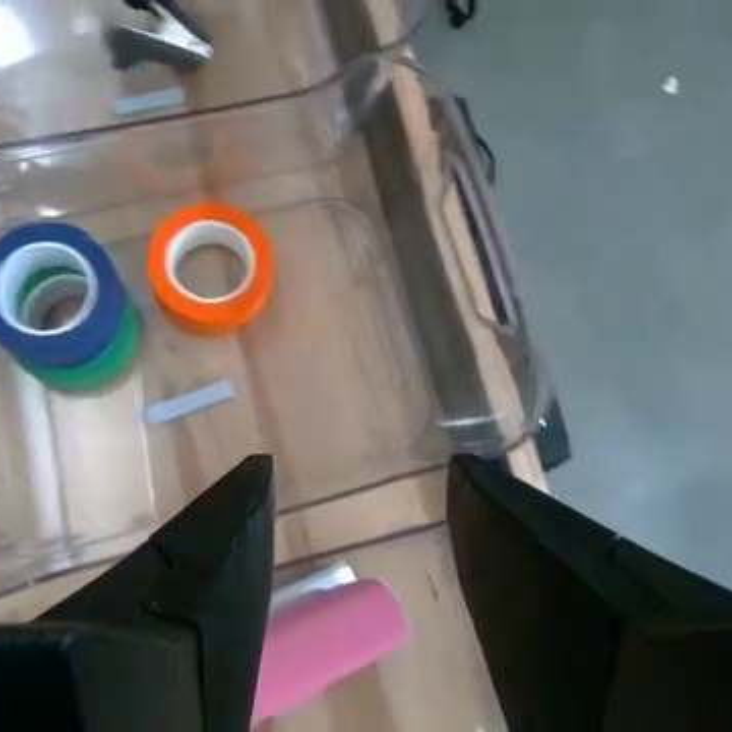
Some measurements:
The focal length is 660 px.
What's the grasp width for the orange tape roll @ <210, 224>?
0.060 m
